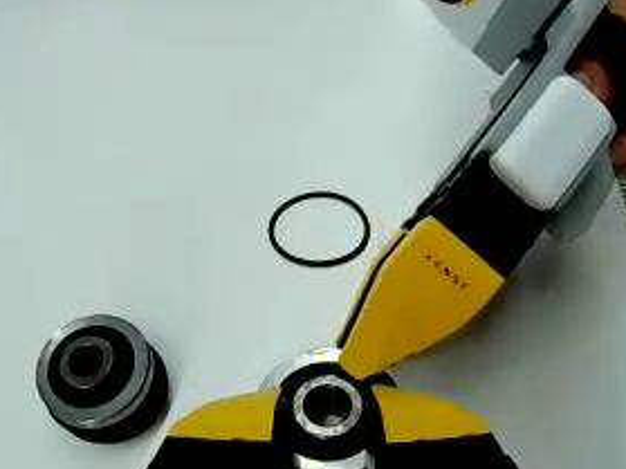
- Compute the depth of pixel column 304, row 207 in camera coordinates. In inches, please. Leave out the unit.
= 8.4
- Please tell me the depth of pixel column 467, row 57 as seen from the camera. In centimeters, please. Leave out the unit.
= 32.2
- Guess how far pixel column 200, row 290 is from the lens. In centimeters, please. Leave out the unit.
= 18.3
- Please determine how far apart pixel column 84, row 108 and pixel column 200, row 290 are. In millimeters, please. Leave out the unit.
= 190
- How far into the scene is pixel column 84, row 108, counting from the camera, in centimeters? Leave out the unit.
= 29.3
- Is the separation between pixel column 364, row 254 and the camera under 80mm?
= No.
